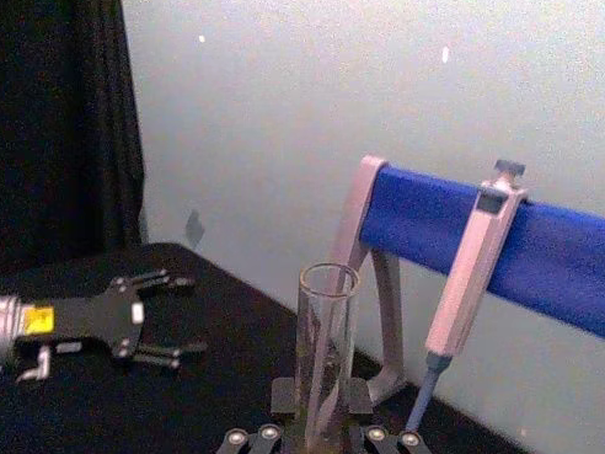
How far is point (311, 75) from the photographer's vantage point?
60.2cm

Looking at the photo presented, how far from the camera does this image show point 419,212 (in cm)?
38.4

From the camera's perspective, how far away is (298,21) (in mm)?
601

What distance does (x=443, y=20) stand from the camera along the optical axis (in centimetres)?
45.9

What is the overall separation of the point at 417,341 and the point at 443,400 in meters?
0.07

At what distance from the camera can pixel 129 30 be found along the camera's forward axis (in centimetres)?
93.2

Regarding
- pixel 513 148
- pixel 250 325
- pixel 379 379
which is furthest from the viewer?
pixel 250 325

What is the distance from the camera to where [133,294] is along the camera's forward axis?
433mm

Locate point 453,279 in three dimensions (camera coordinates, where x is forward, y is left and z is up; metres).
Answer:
(0.325, -0.101, -0.036)

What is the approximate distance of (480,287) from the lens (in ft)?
1.06

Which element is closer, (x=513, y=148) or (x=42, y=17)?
(x=513, y=148)

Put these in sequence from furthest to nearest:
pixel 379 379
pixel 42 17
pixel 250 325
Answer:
1. pixel 42 17
2. pixel 250 325
3. pixel 379 379

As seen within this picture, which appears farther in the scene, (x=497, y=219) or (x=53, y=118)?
(x=53, y=118)

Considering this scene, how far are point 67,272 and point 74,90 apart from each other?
368 mm

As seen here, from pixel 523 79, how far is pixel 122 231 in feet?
2.83

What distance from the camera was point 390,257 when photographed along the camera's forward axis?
1.534ft

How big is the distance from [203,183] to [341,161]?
1.098 feet

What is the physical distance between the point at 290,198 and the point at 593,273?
17.31 inches

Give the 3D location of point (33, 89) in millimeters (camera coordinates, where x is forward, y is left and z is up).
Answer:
(891, 498, 255)

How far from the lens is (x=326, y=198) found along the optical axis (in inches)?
24.75

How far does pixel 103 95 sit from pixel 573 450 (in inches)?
36.81

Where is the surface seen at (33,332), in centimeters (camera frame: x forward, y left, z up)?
(38.0, 21.5, -8.5)
